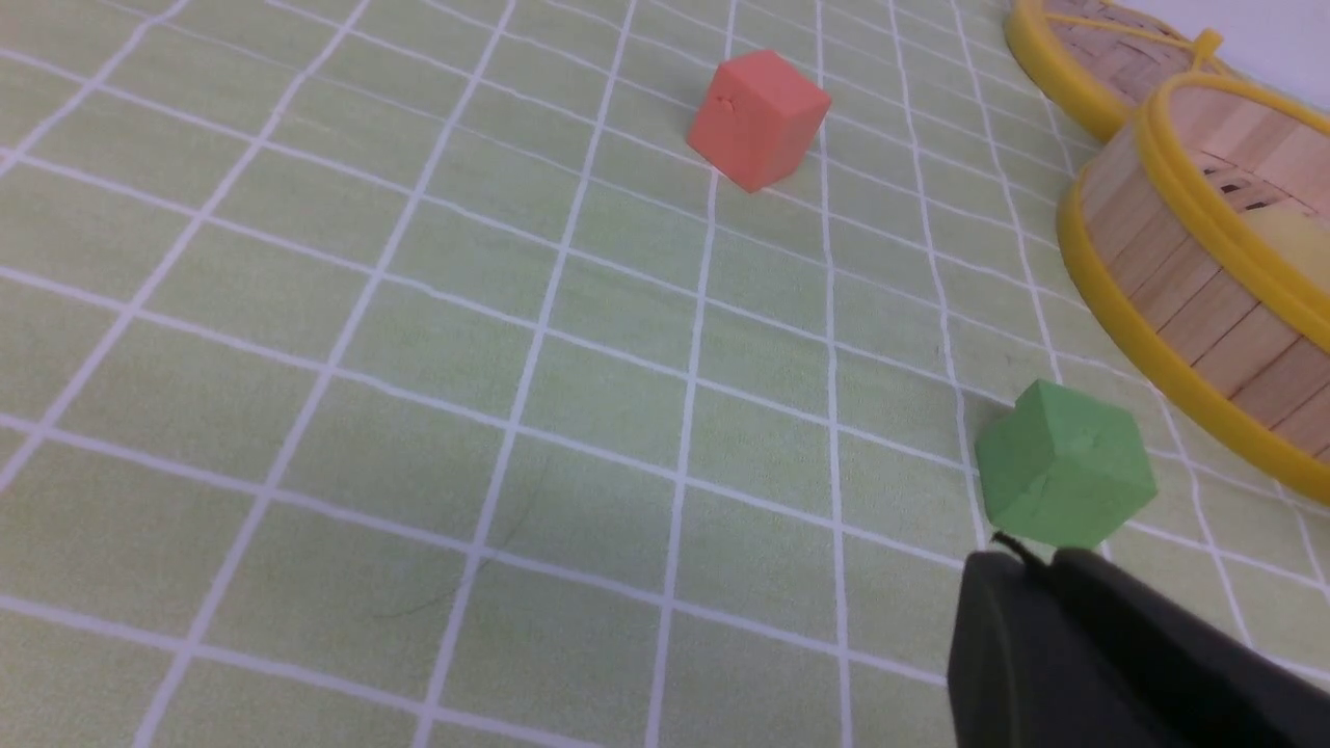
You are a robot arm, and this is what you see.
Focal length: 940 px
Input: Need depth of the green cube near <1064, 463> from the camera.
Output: Roughly 10.7 in.
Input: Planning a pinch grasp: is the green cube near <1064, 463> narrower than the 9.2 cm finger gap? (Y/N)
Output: Y.
